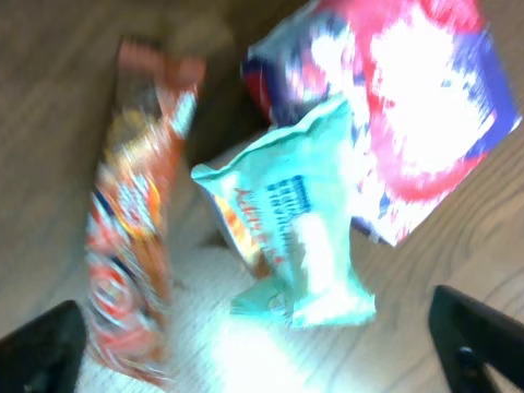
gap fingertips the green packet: 3.3 in.
